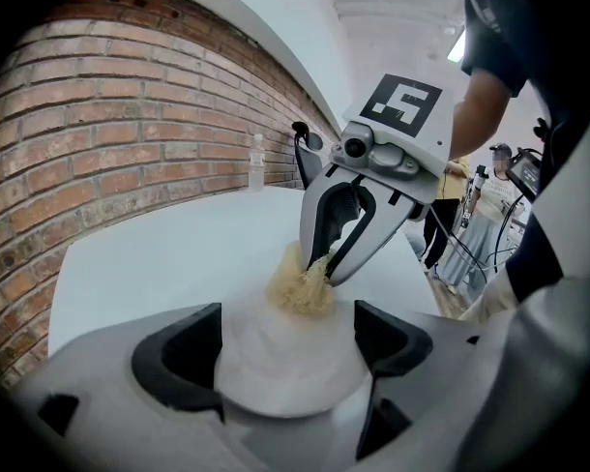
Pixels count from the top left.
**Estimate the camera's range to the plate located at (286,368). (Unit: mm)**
The camera depth at the plate located at (286,368) is 78 mm.

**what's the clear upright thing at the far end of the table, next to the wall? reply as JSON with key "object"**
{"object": "bottle"}

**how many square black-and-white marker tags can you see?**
Just one

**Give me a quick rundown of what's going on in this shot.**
The near gripper has a whitish, rounded item between its jaws, and a second white-and-black gripper is holding a tan, fibrous pad against it. Behind them is a white table beside a red brick wall, with a clear bottle near the wall. On the right, someone's arm is near the second gripper and people are standing in the background.

